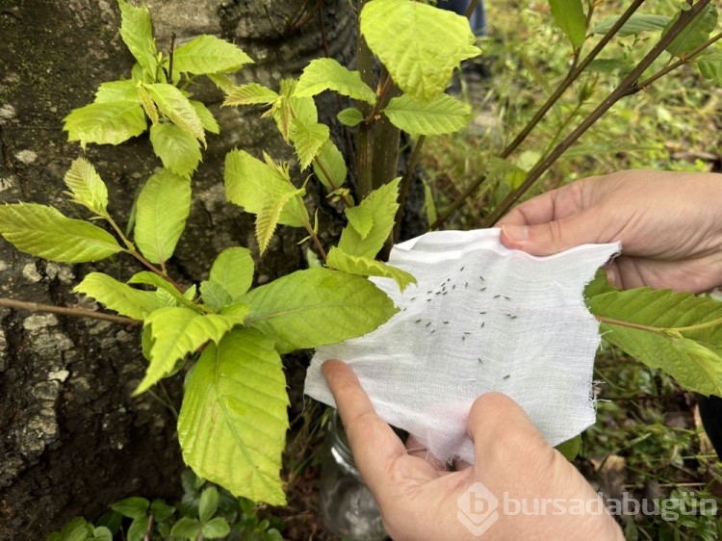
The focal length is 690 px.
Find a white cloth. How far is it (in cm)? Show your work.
Pixel: (478, 339)
Opposite edges: (305, 385), (588, 313)
Size in the image = √((588 - 305)² + (385 - 313)²) = 292 px
Real size ≈ 17.5 cm
Depth = focal length · real size / size in the image = 690 · 17.5 / 292 = 41.4 cm
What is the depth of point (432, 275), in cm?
45.1
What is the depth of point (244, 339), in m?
0.331
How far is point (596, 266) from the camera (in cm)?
42.8
